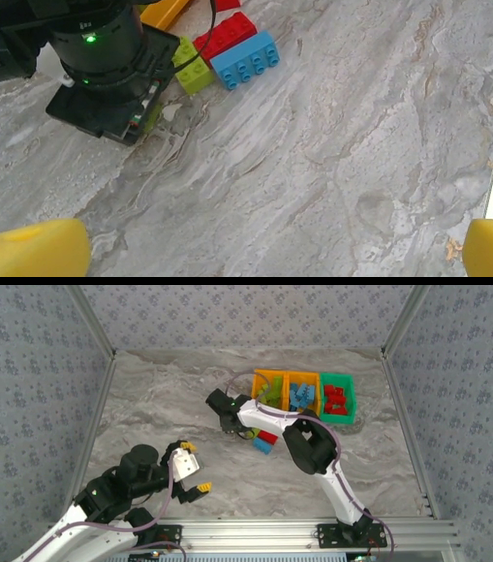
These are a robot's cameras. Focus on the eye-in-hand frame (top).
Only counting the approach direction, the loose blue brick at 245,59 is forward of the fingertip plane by 28 cm.
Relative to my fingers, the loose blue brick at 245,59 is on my left.
